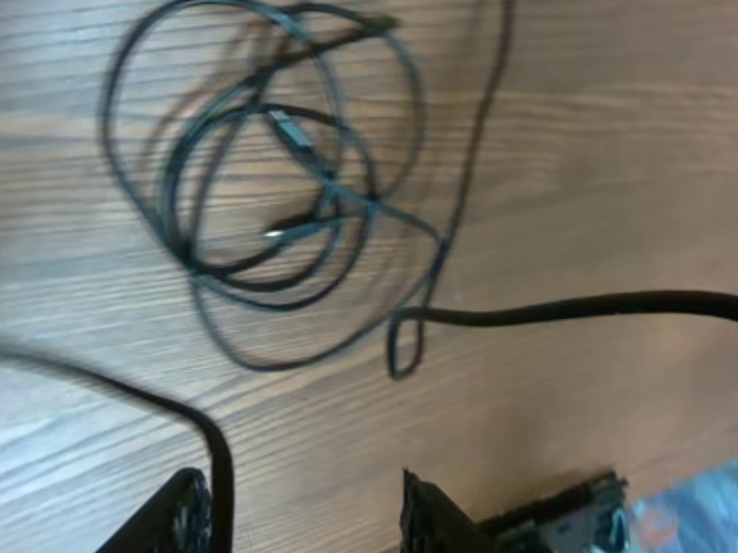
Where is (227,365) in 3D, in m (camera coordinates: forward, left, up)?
(0.368, 0.087, -0.054)

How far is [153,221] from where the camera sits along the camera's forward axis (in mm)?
316

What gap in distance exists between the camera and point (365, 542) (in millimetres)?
484

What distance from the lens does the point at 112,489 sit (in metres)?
0.355

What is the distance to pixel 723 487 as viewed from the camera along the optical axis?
1005mm

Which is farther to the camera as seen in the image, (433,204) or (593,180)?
(593,180)

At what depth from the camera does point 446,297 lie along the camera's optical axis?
0.440m

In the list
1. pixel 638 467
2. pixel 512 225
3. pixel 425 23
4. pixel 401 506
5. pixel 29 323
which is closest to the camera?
pixel 29 323

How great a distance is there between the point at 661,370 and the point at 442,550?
0.607 meters

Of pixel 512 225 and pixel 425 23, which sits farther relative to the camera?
pixel 512 225

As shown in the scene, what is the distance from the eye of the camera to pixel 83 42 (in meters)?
0.273

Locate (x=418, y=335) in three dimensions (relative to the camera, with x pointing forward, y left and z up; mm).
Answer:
(438, -34, -41)

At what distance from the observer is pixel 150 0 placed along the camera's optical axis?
0.924ft

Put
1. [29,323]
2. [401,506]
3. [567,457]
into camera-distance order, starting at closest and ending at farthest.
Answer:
[29,323] < [401,506] < [567,457]

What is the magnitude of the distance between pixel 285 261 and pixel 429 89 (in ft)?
0.442

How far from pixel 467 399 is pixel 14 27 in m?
0.385

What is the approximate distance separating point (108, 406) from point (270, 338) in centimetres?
10.3

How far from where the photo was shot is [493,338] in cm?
47.9

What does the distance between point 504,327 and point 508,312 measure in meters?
0.013

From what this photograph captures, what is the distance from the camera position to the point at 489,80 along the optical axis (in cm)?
39.7

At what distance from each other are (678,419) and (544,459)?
18.6cm

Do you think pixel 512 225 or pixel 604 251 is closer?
pixel 512 225

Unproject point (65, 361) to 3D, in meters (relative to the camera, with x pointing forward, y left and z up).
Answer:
(0.316, 0.164, -0.046)
